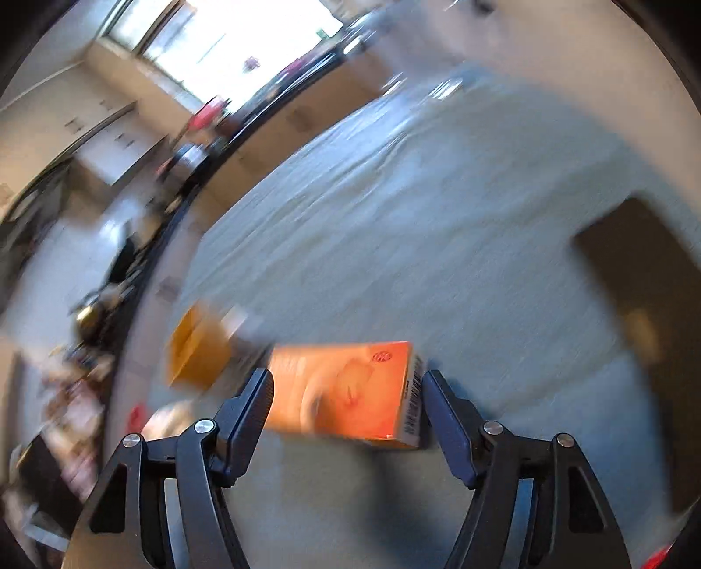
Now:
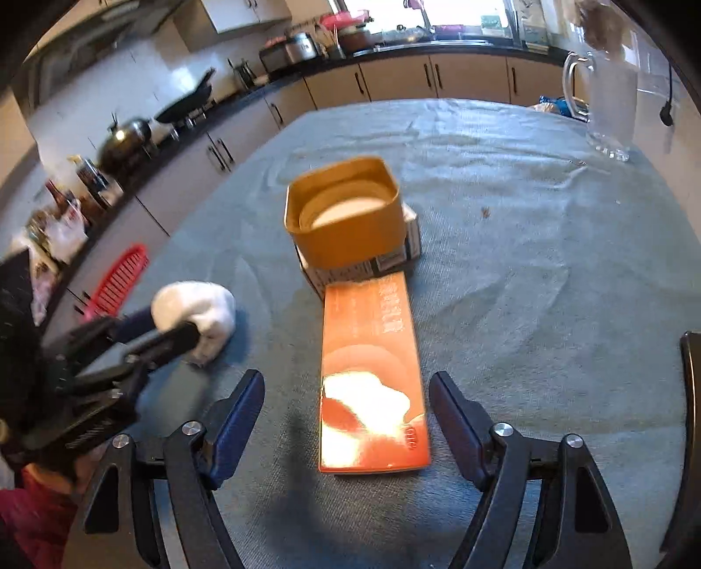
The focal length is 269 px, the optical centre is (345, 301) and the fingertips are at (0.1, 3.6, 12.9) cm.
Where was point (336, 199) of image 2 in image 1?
[201, 332]
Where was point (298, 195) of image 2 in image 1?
[179, 340]
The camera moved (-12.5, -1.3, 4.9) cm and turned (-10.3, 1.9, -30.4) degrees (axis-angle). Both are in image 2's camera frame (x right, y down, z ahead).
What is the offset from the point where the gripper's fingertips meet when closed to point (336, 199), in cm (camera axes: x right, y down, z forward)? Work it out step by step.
In image 1: (201, 332)
Lens distortion: too large to triangulate
Estimated depth ~ 17.1 cm
Right of the camera ~ -0.6 cm
Down from the camera ~ -6.8 cm
From the fingertips = (right, down, depth) - fingertips = (-0.6, -6.8, 17.1) - (0.1, 3.6, 12.9) = (-0.7, -10.4, 4.2) cm
Would the fingertips close on that exact spot? no
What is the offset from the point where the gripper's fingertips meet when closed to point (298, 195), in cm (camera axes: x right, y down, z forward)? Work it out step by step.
In image 1: (179, 340)
Lens distortion: too large to triangulate
Estimated depth ~ 16.0 cm
Right of the camera ~ -3.0 cm
Down from the camera ~ -6.8 cm
From the fingertips = (right, down, depth) - fingertips = (-3.0, -6.8, 16.0) - (0.1, 3.6, 12.9) = (-3.1, -10.4, 3.1) cm
Would the fingertips close on that exact spot? no
